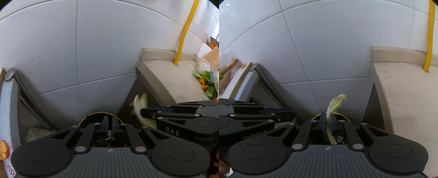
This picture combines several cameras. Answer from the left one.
> How far from the camera would you say the spot at pixel <172, 48> is in mm? Tell me briefly.
Close to 352 millimeters.
> Could you estimate how far the beige counter at <164, 76> is from the camera in mm? Tell me briefly.
Somewhere near 291 millimeters.
> Let me know the depth of the yellow pipe at <181, 41>. (Unit: mm) Tell me briefly.
Depth: 301 millimeters.
> From the camera's point of view, how much farther is the white tiled wall at <96, 55> than the spot at pixel <106, 9> in mm? Tell me briefly.
94 millimeters.
